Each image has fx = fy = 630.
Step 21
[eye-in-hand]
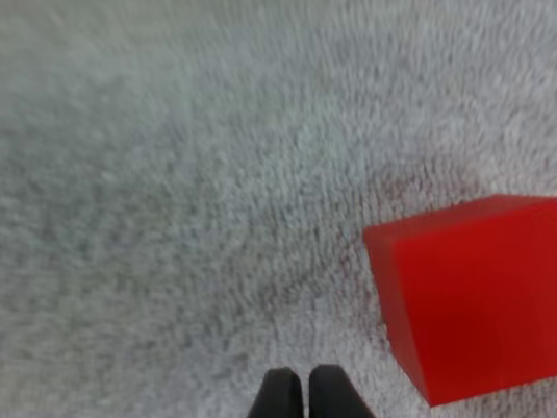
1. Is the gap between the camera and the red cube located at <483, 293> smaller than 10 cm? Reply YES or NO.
NO
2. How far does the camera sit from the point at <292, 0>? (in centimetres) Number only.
17
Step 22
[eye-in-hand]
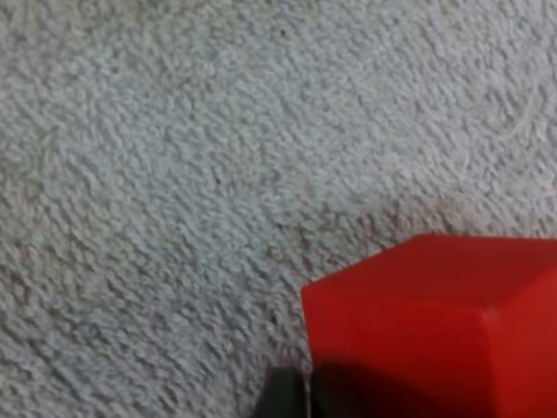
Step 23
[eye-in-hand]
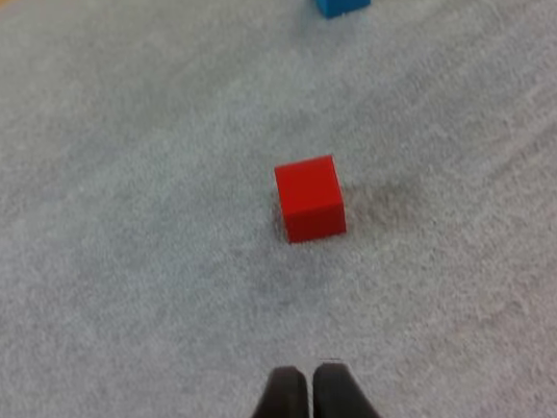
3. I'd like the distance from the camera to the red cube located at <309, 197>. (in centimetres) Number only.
39
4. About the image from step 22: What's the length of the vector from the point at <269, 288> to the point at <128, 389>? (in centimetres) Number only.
3
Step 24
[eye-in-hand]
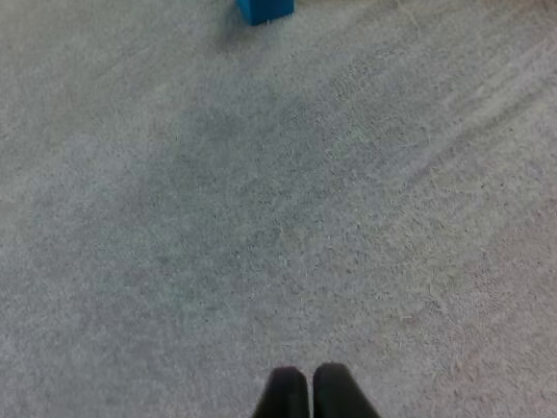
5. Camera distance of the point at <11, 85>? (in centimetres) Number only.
51
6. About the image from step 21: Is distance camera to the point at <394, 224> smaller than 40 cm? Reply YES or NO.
YES
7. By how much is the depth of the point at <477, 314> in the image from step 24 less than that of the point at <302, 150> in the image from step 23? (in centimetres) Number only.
8
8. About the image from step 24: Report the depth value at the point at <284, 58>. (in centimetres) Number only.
51
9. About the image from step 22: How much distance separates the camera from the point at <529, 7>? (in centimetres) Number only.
13
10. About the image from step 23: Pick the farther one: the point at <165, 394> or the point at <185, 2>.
point at <185, 2>
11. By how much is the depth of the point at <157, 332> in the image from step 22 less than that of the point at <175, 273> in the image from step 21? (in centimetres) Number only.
5
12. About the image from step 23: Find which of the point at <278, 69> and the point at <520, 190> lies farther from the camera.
point at <278, 69>
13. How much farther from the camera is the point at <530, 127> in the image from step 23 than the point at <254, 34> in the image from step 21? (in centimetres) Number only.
27
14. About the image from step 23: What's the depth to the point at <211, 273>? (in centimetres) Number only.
42
